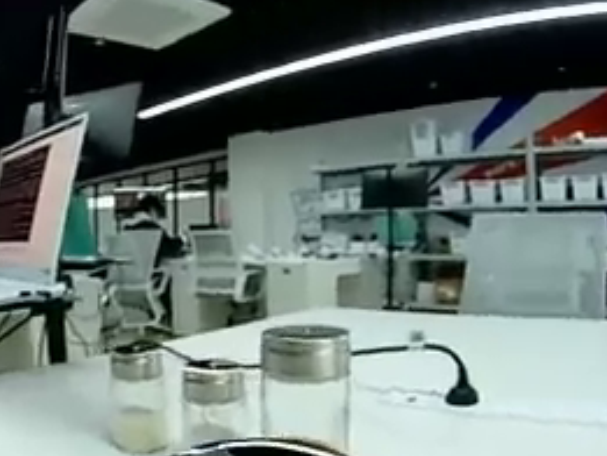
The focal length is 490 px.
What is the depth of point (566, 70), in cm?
424.1
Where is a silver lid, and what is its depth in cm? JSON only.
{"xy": [308, 352], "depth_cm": 27.5}
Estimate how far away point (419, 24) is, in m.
3.679
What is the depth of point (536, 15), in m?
2.859
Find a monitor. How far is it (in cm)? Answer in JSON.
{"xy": [24, 212], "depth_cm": 71.7}
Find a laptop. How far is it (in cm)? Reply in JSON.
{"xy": [15, 275], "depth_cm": 69.6}
